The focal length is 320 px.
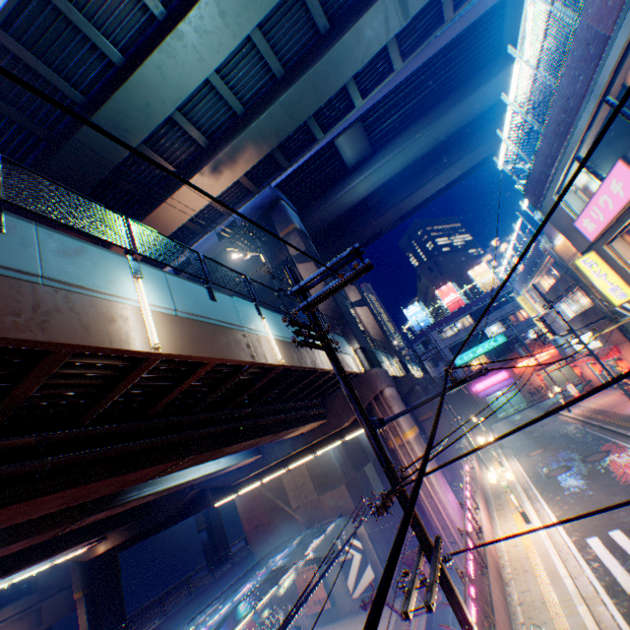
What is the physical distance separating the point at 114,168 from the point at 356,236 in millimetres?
23106

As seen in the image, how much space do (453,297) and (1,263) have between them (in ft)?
175

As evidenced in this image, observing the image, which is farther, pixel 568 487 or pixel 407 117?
pixel 407 117

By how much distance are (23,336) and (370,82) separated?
23.7 metres

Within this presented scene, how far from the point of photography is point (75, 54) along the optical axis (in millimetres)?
13539

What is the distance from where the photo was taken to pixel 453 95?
25.2 meters

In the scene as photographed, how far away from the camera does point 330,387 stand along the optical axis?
19656 mm

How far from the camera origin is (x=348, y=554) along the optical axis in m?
26.7

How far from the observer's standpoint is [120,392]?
7188 millimetres

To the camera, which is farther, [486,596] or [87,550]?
[87,550]

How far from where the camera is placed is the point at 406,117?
83.9 feet

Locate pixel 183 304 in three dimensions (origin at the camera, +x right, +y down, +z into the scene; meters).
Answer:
(-3.40, -0.27, 8.16)

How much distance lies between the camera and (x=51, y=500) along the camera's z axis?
23.6 feet

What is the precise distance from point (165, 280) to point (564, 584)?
14.2 meters

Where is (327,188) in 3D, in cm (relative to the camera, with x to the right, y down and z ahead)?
(112, -1146, 2855)

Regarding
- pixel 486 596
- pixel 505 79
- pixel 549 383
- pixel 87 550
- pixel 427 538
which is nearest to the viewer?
pixel 427 538

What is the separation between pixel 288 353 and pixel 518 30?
2923 centimetres

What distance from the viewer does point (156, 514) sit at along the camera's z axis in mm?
24297

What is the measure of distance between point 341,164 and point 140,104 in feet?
53.6

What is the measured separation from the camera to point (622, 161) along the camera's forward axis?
31.5 ft

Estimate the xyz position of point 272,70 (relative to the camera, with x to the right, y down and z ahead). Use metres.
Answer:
(-2.30, -13.14, 16.92)

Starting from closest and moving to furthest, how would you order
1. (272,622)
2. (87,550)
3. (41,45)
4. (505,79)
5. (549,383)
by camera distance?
(41,45) → (505,79) → (87,550) → (272,622) → (549,383)
